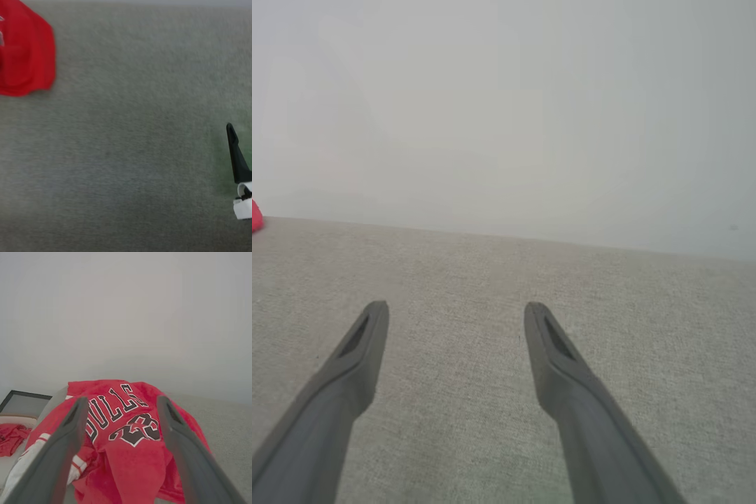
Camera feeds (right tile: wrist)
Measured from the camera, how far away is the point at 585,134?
466mm

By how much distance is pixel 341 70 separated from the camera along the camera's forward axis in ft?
1.57

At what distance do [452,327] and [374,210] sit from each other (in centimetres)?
43.2

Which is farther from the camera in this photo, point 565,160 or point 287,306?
point 565,160

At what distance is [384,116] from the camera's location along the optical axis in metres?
0.50

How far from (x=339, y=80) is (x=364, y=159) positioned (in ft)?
0.40

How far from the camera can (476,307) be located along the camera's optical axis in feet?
0.80

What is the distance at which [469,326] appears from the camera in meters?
0.23

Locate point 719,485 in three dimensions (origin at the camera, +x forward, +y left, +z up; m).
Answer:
(0.148, -0.086, -0.094)

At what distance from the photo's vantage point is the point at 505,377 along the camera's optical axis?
190 mm

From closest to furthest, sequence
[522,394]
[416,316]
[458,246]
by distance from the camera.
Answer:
[522,394], [416,316], [458,246]

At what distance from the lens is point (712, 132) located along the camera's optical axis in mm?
438

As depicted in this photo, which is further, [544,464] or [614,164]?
[614,164]

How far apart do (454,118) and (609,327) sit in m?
0.38

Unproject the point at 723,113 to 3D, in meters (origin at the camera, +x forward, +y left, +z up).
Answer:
(0.426, -0.248, 0.158)

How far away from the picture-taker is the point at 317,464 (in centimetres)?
6.0

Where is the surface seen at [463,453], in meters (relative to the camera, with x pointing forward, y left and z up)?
(0.153, 0.018, -0.090)

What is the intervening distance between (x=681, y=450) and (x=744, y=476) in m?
0.02

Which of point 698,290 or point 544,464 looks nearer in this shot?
point 544,464

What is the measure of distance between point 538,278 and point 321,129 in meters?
0.47

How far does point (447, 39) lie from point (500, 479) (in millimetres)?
475

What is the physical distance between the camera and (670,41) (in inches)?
15.71

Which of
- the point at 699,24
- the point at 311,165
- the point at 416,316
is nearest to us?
the point at 416,316
